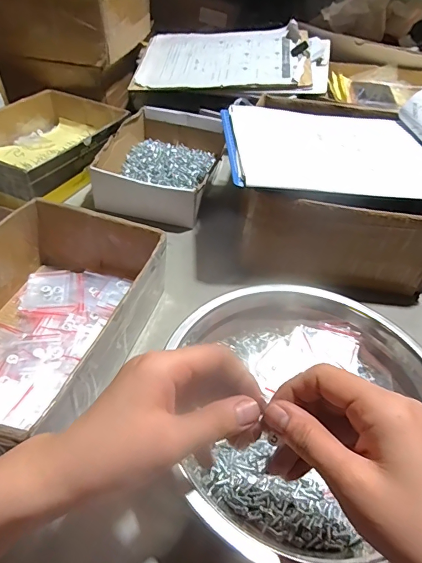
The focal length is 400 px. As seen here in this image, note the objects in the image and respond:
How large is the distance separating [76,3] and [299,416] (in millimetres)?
682

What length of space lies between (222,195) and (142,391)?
490 mm

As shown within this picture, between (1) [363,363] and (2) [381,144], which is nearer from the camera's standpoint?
(1) [363,363]

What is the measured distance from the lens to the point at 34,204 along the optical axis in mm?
452

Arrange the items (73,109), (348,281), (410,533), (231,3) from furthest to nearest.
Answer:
1. (231,3)
2. (73,109)
3. (348,281)
4. (410,533)

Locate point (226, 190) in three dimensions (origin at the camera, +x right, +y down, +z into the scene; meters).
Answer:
(0.027, -0.154, 0.685)

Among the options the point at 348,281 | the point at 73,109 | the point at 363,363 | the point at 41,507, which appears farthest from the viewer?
the point at 73,109

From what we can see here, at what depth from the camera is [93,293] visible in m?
0.454

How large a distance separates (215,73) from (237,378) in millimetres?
642

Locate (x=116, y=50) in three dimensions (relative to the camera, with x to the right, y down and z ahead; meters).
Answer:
(-0.163, -0.396, 0.691)

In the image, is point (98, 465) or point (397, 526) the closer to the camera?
point (397, 526)

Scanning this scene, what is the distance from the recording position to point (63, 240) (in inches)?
18.88

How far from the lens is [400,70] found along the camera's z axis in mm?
841

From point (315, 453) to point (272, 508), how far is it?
0.403 feet

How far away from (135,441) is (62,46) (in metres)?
0.680

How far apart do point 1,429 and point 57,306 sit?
18.8 cm

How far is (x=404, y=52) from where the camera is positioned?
31.89 inches

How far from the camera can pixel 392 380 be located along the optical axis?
380 millimetres

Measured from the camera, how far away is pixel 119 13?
67.9 centimetres

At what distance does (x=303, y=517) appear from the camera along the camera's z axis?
0.306 meters

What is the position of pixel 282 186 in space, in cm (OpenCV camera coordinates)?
(7.7, -10.3, 43.6)

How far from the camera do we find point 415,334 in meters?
0.486

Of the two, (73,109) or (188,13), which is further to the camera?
(188,13)
